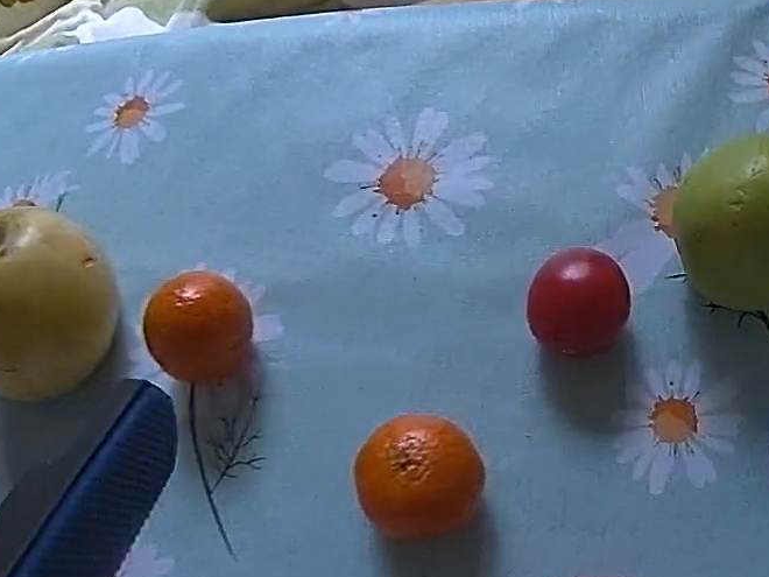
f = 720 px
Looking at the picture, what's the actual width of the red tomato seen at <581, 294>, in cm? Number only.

3

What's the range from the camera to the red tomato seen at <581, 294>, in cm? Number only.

20

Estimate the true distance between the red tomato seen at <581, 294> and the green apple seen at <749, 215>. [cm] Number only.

5

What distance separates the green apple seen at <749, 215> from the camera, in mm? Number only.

183

